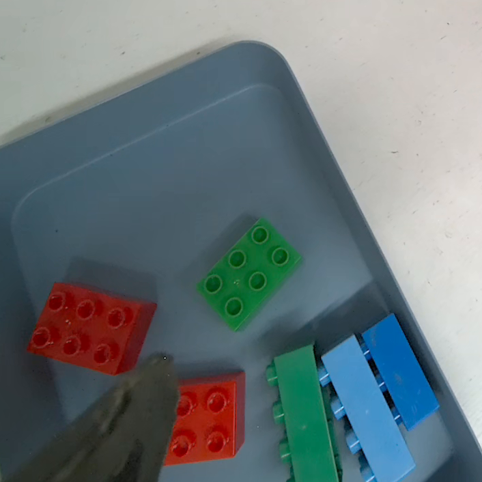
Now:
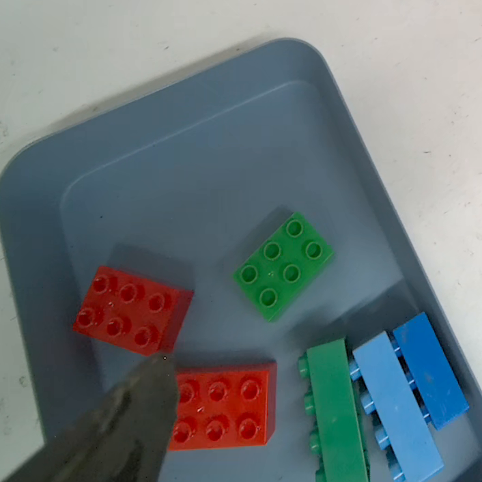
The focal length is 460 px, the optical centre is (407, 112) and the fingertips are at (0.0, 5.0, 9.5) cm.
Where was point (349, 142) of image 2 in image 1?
[315, 145]
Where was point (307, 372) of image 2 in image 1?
[275, 380]
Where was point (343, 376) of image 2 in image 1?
[312, 382]
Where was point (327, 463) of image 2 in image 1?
[297, 471]
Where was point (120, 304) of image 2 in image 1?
[77, 322]
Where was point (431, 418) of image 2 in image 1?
[402, 419]
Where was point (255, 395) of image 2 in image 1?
[222, 407]
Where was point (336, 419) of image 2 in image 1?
[305, 426]
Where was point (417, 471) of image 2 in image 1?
[389, 473]
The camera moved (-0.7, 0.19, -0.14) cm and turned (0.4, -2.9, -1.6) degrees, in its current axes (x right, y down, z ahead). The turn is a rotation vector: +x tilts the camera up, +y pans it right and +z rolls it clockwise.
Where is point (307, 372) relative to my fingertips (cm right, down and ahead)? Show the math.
Match in image 1: (275, 380)
Lens distortion: small
Without the rotation = (275, 380) rotated by (-0.4, 2.9, 1.6) degrees = (292, 377)
Parallax in x = 292 - 307 = -15 px
Pixels from centre = 292 - 407 = -115 px
Depth = (focal length × move right - pixels from centre × move ahead) / parallax = (460 × (-0.7) - (-115) × (-0.14)) / (-15) = (-322 - 16.1) / (-15) = -338.1 / (-15) = 22.5 cm
Right of the camera ≈ -4.9 cm
Down from the camera ≈ 11.9 cm
Offset = (right, down, depth) - fingertips = (-4.9, 11.9, 22.5) - (0.0, 5.0, 9.5) = (-4.9, 6.9, 13.0) cm
Would the fingertips close on that exact spot? no
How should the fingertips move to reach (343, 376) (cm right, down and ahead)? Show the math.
Match in image 1: (312, 382)
Lens distortion: small
Without the rotation = (312, 382) rotated by (-0.4, 2.9, 1.6) degrees = (328, 381)
Parallax in x = 328 - 343 = -15 px
Pixels from centre = 328 - 407 = -79 px
Depth = (focal length × move right - pixels from centre × move ahead) / parallax = (460 × (-0.7) - (-79) × (-0.14)) / (-15) = (-322 - 11.06) / (-15) = -333.06 / (-15) = 22.2 cm
Right of the camera ≈ -3.1 cm
Down from the camera ≈ 11.9 cm
Offset = (right, down, depth) - fingertips = (-3.1, 11.9, 22.2) - (0.0, 5.0, 9.5) = (-3.1, 6.9, 12.7) cm
Would the fingertips close on that exact spot? no
